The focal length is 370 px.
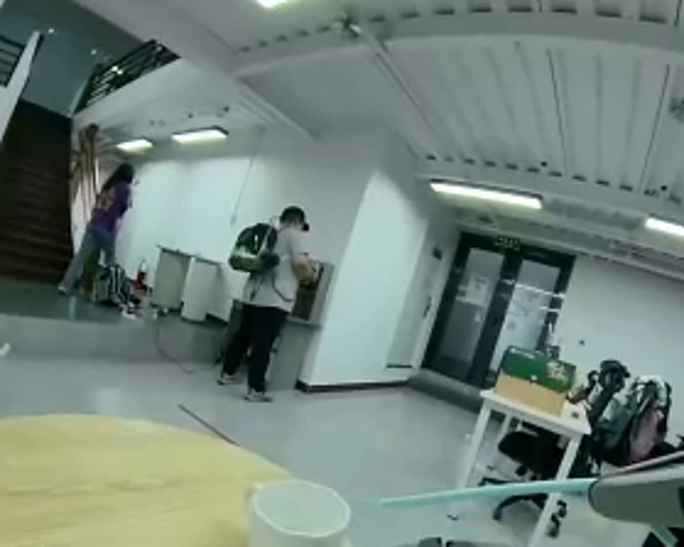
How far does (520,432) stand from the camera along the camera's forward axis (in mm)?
2039

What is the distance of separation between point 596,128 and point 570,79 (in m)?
0.600

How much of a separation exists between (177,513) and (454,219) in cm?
529.2

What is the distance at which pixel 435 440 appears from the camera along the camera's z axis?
10.218ft

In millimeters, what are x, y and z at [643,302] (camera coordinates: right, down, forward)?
(3754, 185, 3711)

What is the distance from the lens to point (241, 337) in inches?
132.29

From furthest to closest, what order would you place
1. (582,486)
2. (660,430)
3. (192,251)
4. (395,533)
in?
(192,251), (660,430), (395,533), (582,486)

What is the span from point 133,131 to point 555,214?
6.719 metres

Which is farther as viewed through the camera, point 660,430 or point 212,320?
point 212,320

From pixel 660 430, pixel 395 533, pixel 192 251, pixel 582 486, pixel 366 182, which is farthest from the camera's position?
pixel 192 251

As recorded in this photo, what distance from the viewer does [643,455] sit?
2.271 metres

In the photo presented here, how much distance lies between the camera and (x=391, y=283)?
454.2 cm

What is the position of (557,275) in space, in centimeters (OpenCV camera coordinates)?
(274.4, -7.4, 429.4)

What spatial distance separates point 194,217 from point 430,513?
5.107m

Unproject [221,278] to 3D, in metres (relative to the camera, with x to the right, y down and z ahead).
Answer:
(-1.537, 0.034, 4.903)

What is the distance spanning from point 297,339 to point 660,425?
370.0 centimetres

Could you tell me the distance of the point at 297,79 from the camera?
3768 mm

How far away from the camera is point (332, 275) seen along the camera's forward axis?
3.890m

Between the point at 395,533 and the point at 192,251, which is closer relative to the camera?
the point at 395,533

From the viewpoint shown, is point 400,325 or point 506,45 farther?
point 400,325

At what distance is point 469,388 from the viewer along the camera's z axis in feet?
14.789

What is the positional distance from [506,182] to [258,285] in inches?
109.32

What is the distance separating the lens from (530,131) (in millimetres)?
3112
